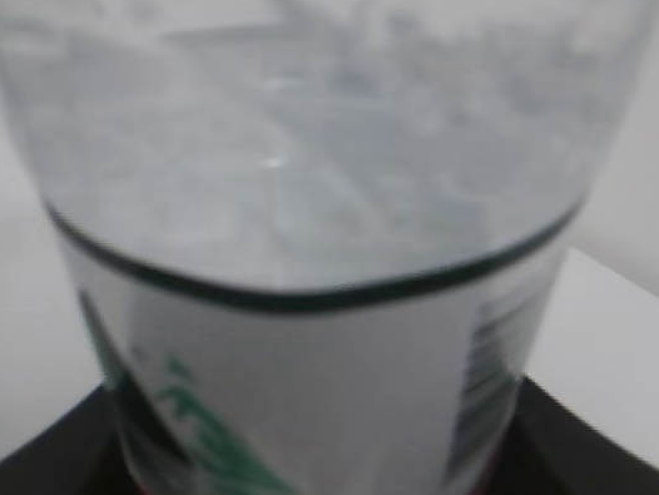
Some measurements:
Which is farther away in this picture, the spot at (6,178) or the spot at (603,369)?

the spot at (6,178)

Estimate how far from the lens the spot at (593,399) is. Give it in centimetres.

29.9 cm

Taking depth into account, what's the distance between the spot at (632,153) and the spot at (603,369) (centimetres)?

13.3 cm

